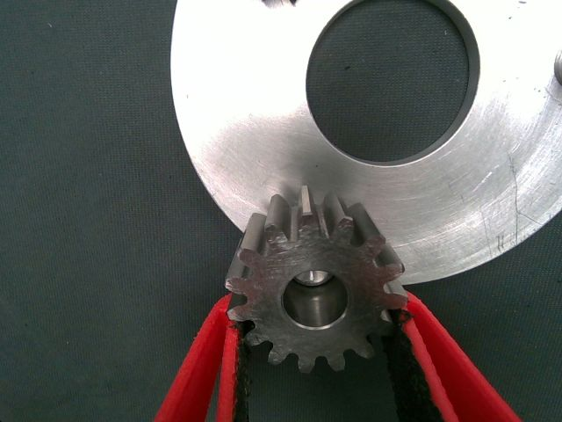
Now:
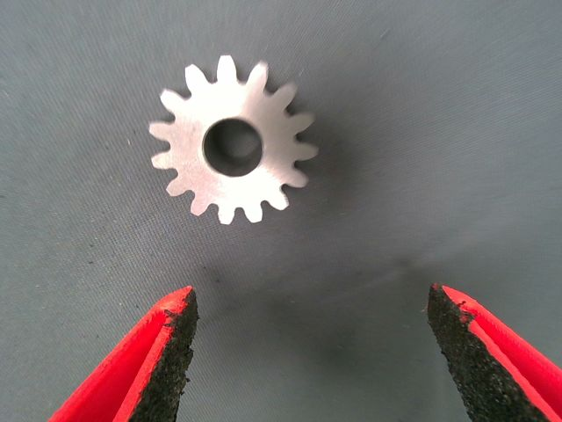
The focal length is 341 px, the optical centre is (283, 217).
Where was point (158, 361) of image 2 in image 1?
on the gripper
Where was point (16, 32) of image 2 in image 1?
out of view
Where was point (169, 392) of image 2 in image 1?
on the gripper
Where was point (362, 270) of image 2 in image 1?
out of view
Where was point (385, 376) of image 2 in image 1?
out of view
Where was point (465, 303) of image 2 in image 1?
on the gripper
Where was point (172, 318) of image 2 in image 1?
on the gripper
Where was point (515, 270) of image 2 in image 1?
out of view
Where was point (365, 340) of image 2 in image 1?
out of view
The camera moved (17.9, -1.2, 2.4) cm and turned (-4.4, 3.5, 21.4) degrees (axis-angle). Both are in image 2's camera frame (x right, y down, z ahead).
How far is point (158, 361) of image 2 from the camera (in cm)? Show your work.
In image 1: it moves with the camera, so can't triangulate
Estimated depth ≈ 6.9 cm
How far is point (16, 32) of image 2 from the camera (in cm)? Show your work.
In image 1: out of view, so can't triangulate
Estimated depth ≈ 8.9 cm
